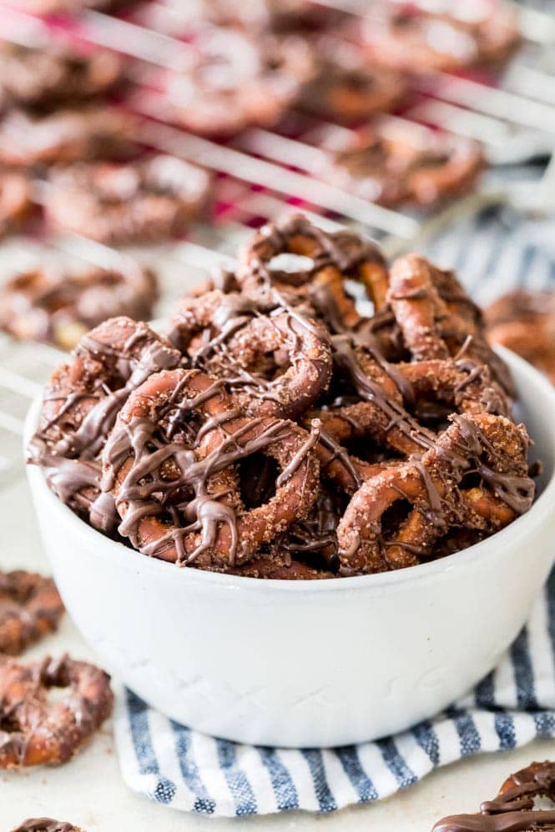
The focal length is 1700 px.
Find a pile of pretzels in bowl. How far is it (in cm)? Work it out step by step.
Position in the image: (292, 418)
Endpoints: (33, 439), (509, 406)
Span in the image = √((509 - 33)² + (439 - 406)²) = 477 px
Actual span ≈ 12.5 cm
Distance = focal length × actual span / span in the image = 1700 × 12.5 / 477 = 44.5 cm
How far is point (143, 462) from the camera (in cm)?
42.3
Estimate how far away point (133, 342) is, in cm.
45.7
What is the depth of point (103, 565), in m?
0.44
